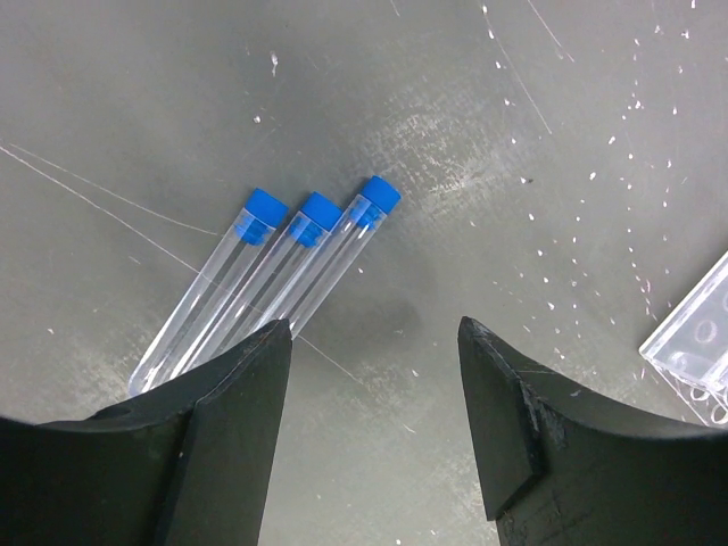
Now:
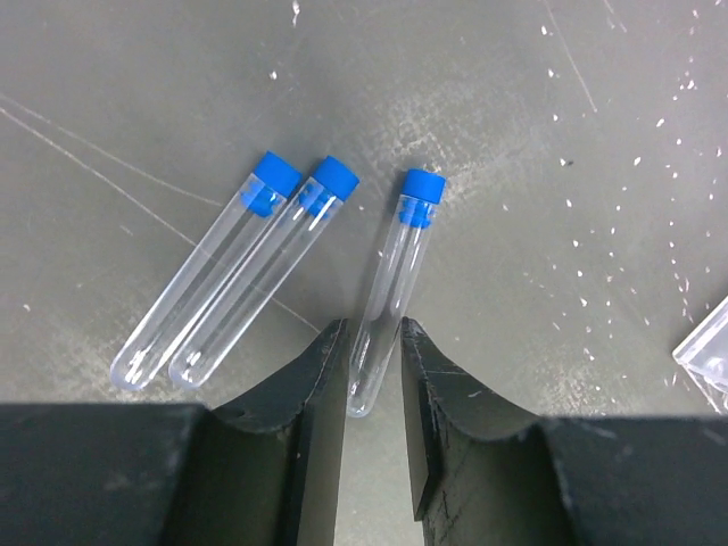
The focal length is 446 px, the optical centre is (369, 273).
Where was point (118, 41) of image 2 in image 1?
[122, 98]
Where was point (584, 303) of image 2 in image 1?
[551, 306]
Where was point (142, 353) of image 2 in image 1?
[155, 369]
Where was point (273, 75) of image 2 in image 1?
[257, 119]
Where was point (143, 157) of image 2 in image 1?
[147, 196]
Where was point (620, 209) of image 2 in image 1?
[580, 220]
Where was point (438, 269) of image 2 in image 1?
[414, 281]
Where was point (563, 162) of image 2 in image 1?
[524, 180]
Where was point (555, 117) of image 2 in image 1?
[513, 141]
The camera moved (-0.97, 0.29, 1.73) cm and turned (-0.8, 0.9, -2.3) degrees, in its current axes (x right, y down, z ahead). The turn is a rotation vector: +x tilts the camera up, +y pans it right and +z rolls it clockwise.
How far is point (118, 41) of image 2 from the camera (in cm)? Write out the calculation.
Match in image 1: (122, 98)
Lens distortion: small
With the camera's turn undone = (122, 98) rotated by (0.8, -0.9, 2.3) degrees = (119, 79)
Parallax in y = 79 - 41 = 38 px
Pixels from centre = 79 - 273 = -194 px
Depth = (focal length * move down - pixels from centre * move ahead) / parallax = (446 * 0.29 - (-194) * 1.73) / 38 = (129.34 - (-335.62)) / 38 = 464.96 / 38 = 12.2 cm
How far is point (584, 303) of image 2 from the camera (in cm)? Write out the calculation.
Match in image 1: (551, 306)
Lens distortion: small
With the camera's turn undone = (551, 306) rotated by (0.8, -0.9, 2.3) degrees = (541, 307)
Parallax in x = 541 - 584 = -43 px
Pixels from centre = 541 - 369 = 172 px
Depth = (focal length * move right - pixels from centre * move ahead) / parallax = (446 * (-0.97) - 172 * 1.73) / (-43) = (-432.62 - 297.56) / (-43) = -730.18 / (-43) = 17.0 cm
